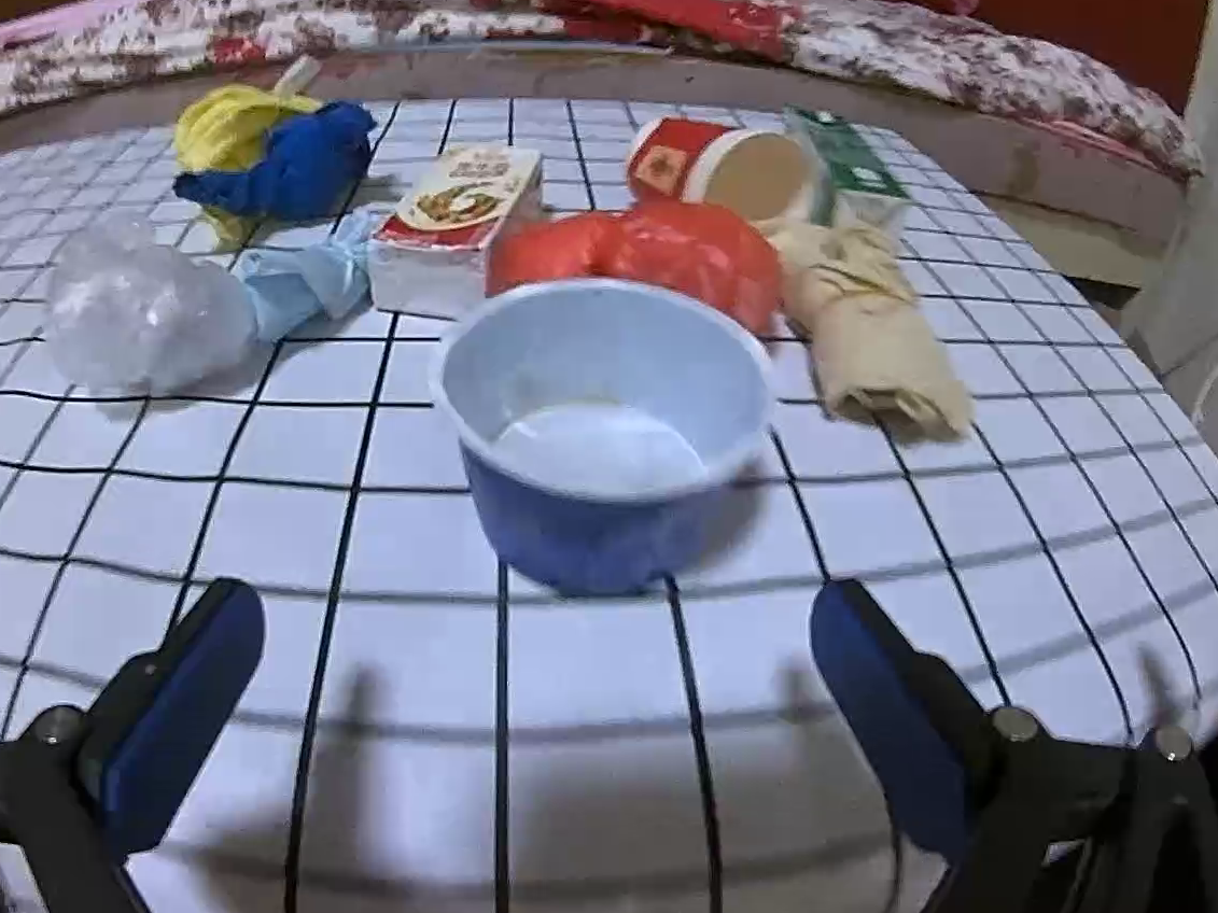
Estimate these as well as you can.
Prompt: From this vantage point, how far off is the red plastic bag at [702, 251] in m?
Response: Around 0.210 metres

Prompt: Measured side to side, is the blue paper bowl larger than 0.2 metres? Write 1 for yes and 0 for no.
Response: 0

Prompt: Distance of the wadded beige cloth from the lens in m?
Response: Around 0.220 metres

Prompt: What's the depth to the blue paper bowl in m?
Response: Around 0.199 metres

